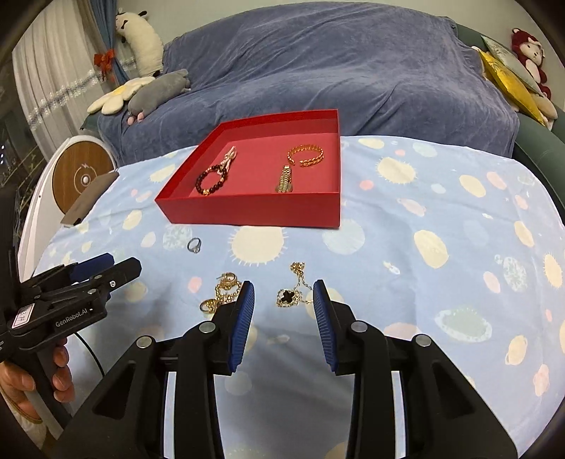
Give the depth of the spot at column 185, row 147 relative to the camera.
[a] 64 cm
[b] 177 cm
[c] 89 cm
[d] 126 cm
c
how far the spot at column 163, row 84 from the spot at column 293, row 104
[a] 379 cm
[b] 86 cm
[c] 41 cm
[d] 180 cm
b
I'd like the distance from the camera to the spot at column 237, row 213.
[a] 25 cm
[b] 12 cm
a
